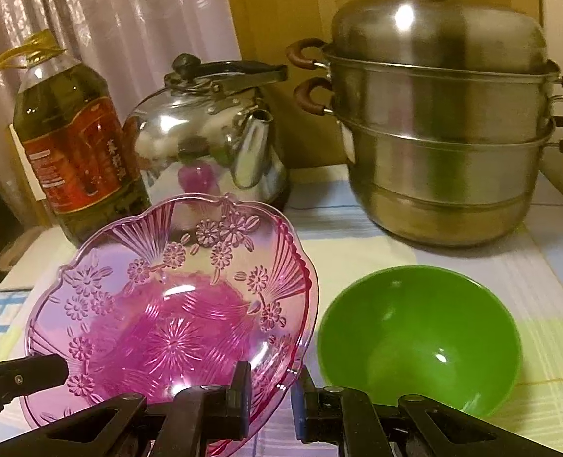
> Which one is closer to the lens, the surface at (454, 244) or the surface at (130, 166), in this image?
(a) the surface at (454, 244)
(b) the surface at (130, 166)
a
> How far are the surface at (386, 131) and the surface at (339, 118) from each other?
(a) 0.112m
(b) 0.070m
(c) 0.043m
b
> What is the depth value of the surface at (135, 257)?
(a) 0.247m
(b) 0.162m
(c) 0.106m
a
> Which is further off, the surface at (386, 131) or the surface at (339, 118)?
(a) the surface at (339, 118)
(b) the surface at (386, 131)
a
